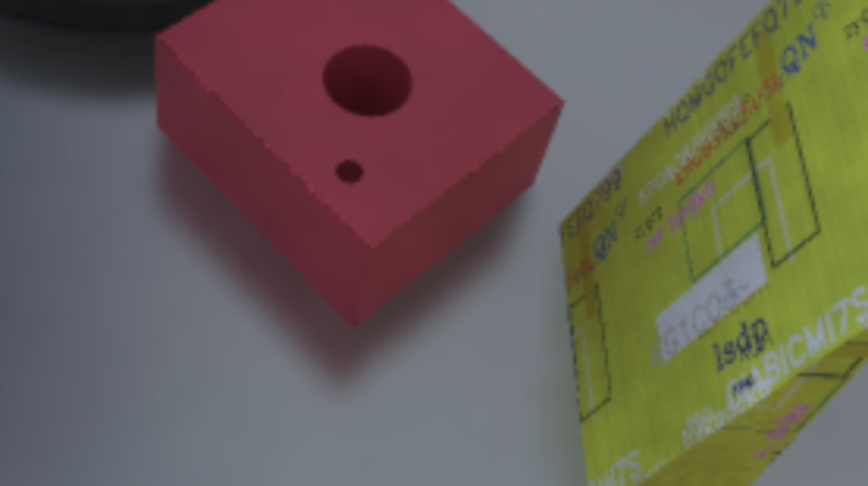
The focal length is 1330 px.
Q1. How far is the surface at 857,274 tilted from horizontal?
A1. around 75°

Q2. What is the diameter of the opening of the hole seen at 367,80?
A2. around 1.4 inches

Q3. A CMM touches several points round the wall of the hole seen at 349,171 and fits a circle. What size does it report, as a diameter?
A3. around 0.4 inches

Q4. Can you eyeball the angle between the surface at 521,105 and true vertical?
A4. around 89°

